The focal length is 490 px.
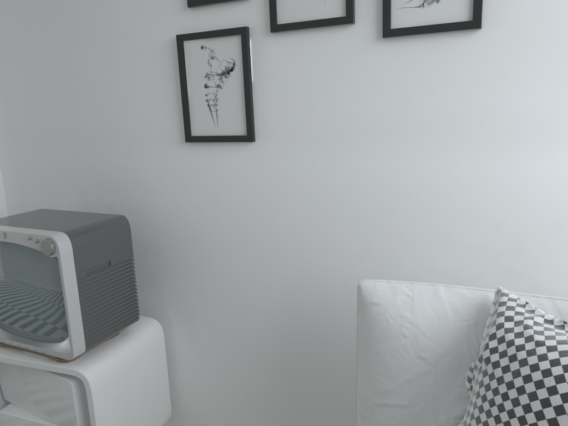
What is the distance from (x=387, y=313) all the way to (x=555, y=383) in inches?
14.7

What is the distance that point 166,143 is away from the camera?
5.01 feet

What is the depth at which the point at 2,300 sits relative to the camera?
143cm

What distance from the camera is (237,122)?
139 cm

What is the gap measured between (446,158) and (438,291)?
33 centimetres

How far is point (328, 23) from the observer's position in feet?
3.99

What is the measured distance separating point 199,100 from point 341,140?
45 centimetres

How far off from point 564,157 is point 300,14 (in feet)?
2.32

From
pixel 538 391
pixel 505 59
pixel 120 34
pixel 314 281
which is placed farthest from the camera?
pixel 120 34

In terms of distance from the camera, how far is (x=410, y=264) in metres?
1.27

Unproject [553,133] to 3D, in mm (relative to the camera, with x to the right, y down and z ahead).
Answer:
(585, -173, 1067)

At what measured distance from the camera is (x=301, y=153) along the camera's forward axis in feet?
4.39

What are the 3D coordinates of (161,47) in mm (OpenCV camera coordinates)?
(-365, -492, 1462)

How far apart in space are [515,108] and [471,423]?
2.21ft

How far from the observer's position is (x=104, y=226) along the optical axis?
4.59 ft

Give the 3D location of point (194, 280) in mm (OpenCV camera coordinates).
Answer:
(-290, 220, 1593)

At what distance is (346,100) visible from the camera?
4.10 ft

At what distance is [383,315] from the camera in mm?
1039

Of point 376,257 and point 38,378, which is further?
point 38,378

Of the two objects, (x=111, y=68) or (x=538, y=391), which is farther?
(x=111, y=68)

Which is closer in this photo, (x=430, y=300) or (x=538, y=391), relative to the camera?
(x=538, y=391)

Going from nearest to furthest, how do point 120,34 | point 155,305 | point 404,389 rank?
point 404,389
point 120,34
point 155,305

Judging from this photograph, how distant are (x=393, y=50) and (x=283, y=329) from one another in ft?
2.76
